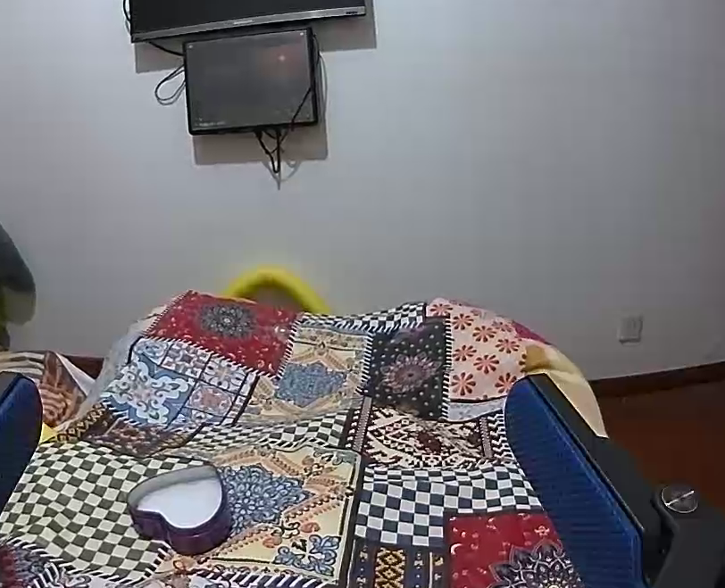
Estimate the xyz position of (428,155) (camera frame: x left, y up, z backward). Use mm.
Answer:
(-206, 413, -1633)

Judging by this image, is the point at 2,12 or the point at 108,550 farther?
the point at 2,12

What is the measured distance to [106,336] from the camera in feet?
6.05

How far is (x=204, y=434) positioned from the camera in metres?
0.73

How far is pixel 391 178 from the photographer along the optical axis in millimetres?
1658

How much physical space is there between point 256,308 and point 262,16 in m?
0.92

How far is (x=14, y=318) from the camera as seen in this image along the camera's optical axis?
183.7 cm

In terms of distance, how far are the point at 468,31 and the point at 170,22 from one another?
913 millimetres

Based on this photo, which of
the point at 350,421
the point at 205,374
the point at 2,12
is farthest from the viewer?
the point at 2,12

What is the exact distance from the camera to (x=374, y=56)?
1547mm

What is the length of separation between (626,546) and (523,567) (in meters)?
0.44

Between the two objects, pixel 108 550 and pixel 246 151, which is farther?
pixel 246 151

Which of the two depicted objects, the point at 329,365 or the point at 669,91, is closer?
the point at 329,365

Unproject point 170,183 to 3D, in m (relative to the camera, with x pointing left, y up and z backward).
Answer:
(0.617, 0.353, -1.675)

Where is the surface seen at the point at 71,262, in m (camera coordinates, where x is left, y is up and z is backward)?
(1.023, 0.094, -1.761)

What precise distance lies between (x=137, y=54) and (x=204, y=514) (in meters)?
1.56

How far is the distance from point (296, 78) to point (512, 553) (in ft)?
4.56

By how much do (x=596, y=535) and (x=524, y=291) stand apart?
174.3cm

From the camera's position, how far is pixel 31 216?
171.1 cm

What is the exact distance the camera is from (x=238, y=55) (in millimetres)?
1483

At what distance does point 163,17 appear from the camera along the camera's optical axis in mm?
1448

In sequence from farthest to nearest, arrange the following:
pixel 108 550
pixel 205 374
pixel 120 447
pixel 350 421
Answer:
pixel 205 374 > pixel 350 421 > pixel 120 447 > pixel 108 550

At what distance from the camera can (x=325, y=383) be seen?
92.4 centimetres
